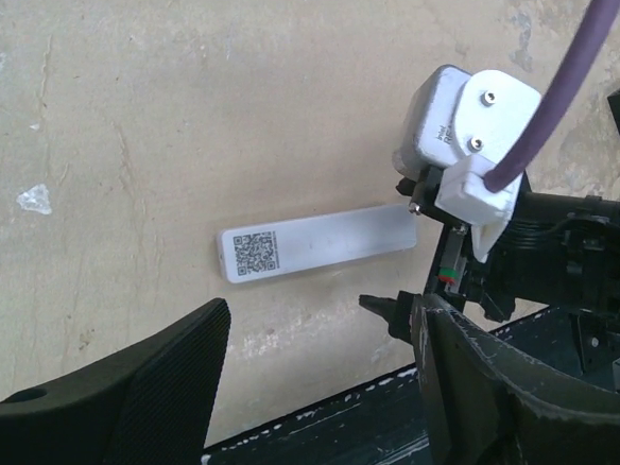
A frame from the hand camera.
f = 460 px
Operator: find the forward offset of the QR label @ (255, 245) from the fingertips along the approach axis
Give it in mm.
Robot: 107mm
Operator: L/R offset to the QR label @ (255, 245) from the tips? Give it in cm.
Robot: 5.4cm left
